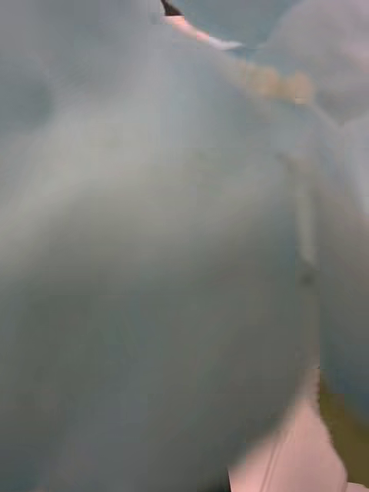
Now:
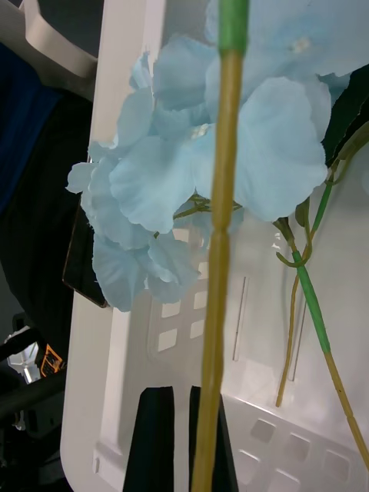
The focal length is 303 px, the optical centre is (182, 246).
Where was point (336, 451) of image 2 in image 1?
out of view
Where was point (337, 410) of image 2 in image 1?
out of view
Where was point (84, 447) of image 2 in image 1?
out of view
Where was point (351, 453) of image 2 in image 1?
out of view
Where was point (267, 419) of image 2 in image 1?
out of view
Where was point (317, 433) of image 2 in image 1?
out of view
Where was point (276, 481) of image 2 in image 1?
out of view
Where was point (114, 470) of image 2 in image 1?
out of view
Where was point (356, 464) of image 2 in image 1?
out of view
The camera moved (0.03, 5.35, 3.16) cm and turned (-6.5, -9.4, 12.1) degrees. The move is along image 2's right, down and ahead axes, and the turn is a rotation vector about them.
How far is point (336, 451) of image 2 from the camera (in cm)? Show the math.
Same point in image 1: out of view, so can't triangulate
Estimated depth ~ 20.7 cm
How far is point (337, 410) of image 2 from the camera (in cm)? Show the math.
Same point in image 1: out of view, so can't triangulate
Estimated depth ~ 21.9 cm
